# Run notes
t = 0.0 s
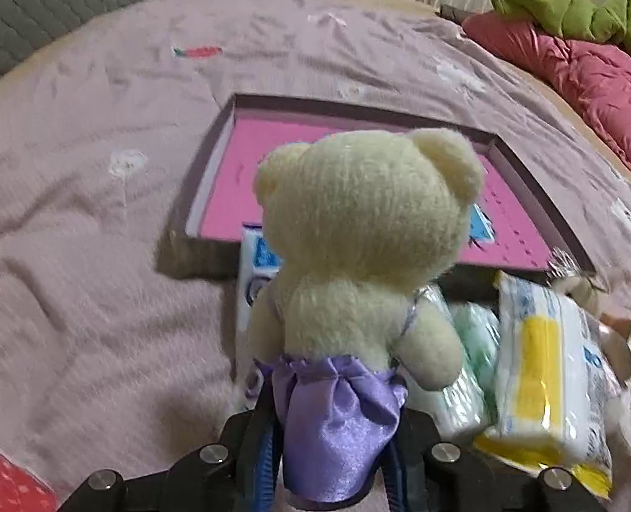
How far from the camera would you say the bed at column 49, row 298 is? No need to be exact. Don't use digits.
Eighteen centimetres.

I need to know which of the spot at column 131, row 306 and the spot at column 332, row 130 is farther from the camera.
The spot at column 332, row 130.

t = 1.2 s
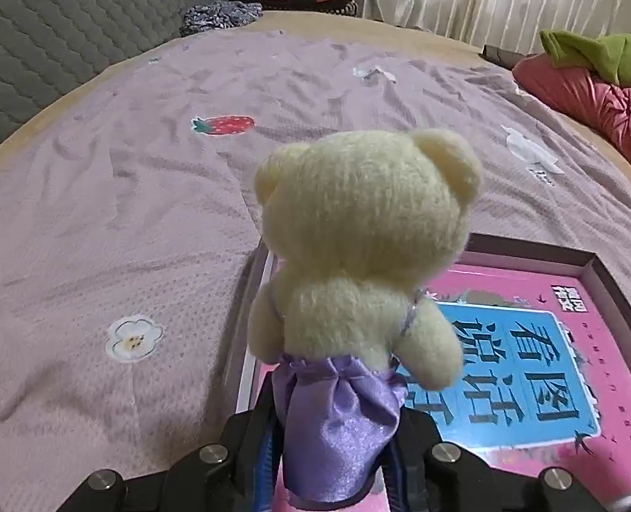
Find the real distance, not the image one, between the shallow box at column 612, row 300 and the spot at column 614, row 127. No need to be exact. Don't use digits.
Seventy-five centimetres.

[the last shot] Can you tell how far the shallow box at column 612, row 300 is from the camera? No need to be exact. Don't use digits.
Twenty-five centimetres.

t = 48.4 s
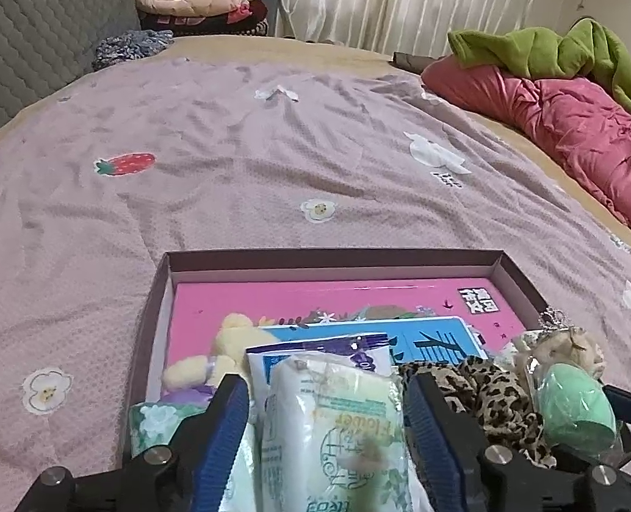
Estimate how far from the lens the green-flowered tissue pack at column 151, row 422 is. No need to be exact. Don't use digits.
Twelve centimetres.

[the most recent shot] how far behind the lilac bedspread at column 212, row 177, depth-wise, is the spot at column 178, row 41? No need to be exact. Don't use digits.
Eighty-six centimetres.

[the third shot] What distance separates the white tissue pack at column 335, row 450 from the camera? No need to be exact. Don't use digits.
Twelve centimetres.

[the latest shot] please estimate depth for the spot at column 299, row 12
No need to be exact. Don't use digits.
Two hundred twenty-three centimetres.

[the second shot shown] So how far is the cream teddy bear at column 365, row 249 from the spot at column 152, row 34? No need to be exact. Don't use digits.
One hundred six centimetres.

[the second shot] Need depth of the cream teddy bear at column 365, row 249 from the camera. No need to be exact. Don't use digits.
Eight centimetres.

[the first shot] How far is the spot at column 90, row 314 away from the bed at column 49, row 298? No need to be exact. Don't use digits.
Three centimetres.

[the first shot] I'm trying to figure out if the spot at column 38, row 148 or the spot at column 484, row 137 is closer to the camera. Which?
The spot at column 38, row 148.

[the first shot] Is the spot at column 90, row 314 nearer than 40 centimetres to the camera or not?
Yes.

